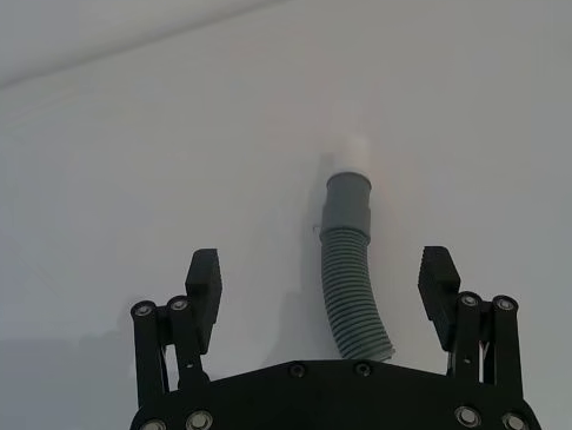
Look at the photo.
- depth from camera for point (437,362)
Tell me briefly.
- Approximately 20.5cm.
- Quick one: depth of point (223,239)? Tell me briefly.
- Around 25.3cm.
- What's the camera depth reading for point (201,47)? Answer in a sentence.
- It's about 33.5cm away.
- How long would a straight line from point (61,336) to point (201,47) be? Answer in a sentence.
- I'd say 21.4cm.
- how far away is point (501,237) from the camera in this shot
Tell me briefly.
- 22.7cm, roughly.
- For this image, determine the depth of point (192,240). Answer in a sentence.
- It's 25.3cm away.
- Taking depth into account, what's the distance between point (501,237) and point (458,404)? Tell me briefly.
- Roughly 14.7cm in a straight line.
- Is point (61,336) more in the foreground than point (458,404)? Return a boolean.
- false
